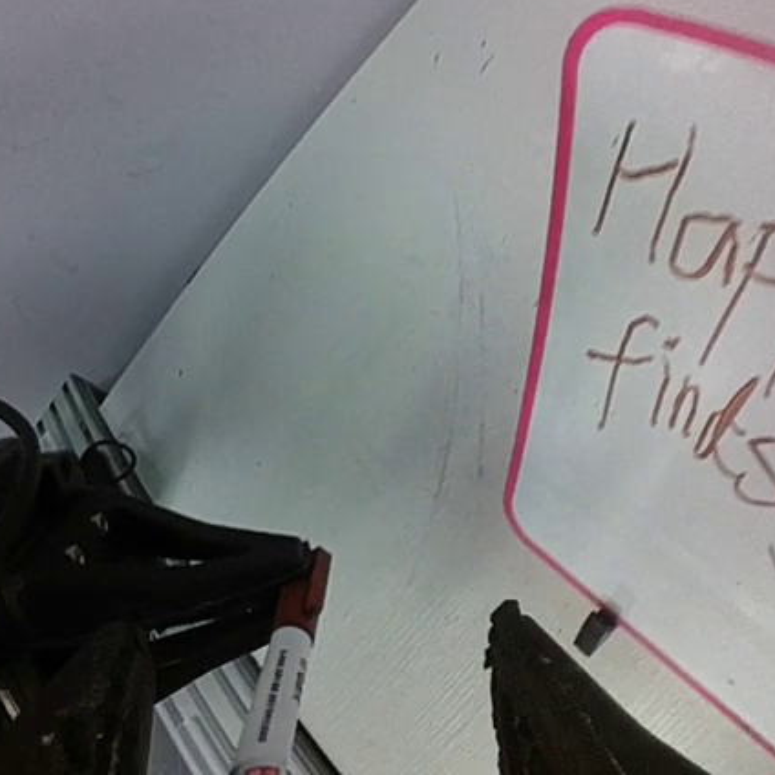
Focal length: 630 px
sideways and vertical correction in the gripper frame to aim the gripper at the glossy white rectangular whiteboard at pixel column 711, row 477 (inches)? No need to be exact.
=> 6 to the right, 2 down
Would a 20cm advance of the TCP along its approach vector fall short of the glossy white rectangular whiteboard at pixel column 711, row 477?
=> No.
